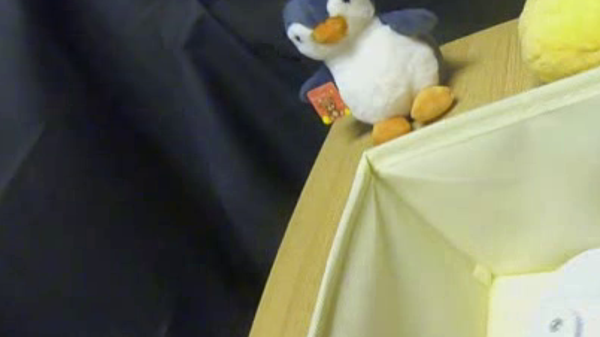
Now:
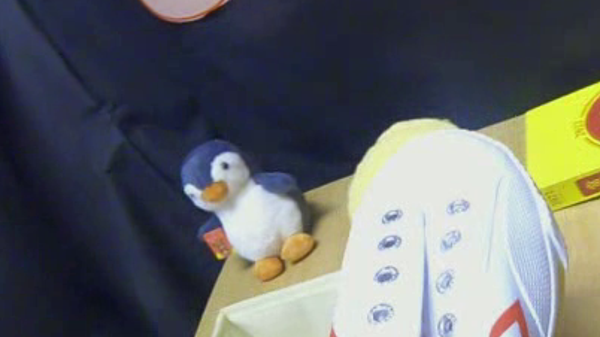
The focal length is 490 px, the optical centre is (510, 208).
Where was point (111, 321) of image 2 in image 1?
[186, 220]
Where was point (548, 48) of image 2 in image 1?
out of view
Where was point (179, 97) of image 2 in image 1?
out of view
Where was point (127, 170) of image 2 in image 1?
[206, 44]
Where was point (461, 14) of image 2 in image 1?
out of view
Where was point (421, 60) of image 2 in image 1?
out of view
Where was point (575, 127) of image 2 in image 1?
out of view
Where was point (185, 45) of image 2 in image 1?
out of view
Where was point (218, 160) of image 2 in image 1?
out of view
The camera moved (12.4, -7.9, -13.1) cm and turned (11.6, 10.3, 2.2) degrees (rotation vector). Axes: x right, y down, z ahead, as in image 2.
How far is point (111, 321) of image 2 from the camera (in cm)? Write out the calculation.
Same point in image 1: (186, 220)
Lens distortion: too large to triangulate
Estimated depth ~ 74.0 cm
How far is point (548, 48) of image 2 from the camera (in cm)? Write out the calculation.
Same point in image 1: out of view, so can't triangulate
Estimated depth ~ 71.6 cm
